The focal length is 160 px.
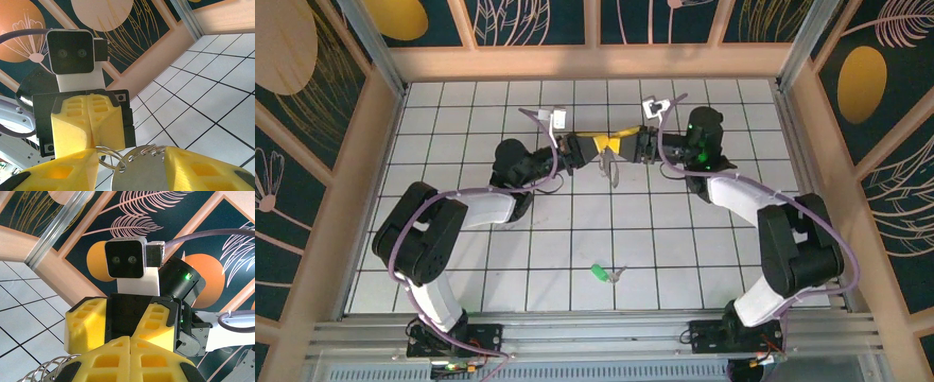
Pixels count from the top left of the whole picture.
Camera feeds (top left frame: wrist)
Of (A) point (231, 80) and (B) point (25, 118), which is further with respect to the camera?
(A) point (231, 80)

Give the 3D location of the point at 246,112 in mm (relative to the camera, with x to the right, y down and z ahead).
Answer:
(246, 32, 323)

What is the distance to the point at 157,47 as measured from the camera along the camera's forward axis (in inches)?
28.94

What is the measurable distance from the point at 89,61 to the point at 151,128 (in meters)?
0.38

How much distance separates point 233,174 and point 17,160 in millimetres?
479

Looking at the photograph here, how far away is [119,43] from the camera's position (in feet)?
2.30

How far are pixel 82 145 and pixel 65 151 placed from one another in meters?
0.02

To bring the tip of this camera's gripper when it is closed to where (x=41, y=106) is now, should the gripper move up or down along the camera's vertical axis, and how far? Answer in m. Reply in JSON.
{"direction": "up", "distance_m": 0.025}

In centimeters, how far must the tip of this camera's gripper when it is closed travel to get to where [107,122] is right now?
2.6

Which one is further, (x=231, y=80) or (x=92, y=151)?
(x=231, y=80)

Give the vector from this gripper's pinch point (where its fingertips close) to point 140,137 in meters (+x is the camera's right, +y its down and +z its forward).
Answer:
(0.040, 0.093, 0.409)

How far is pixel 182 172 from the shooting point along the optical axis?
0.213ft

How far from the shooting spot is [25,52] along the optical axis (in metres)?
0.64

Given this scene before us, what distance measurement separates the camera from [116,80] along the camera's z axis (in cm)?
74.8

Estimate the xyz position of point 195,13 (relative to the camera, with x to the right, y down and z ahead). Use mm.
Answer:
(295, -360, 673)

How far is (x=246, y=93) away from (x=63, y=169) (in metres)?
0.41

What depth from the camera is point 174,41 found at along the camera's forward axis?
74.1 cm

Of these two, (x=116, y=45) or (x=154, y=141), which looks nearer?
(x=154, y=141)

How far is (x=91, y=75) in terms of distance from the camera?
0.558 feet

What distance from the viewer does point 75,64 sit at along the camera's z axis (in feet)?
0.53

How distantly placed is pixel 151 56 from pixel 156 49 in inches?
1.49

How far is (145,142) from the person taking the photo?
1.534 feet

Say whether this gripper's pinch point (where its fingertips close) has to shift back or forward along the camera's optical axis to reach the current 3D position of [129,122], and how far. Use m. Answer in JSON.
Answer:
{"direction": "forward", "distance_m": 0.087}

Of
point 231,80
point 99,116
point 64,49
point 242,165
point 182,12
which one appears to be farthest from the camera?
point 182,12

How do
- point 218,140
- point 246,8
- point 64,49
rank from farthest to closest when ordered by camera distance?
point 246,8 → point 218,140 → point 64,49

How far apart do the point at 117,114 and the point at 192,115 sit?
35.4 centimetres

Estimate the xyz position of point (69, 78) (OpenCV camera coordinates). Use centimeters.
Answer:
(-6.0, -2.0, 16.4)
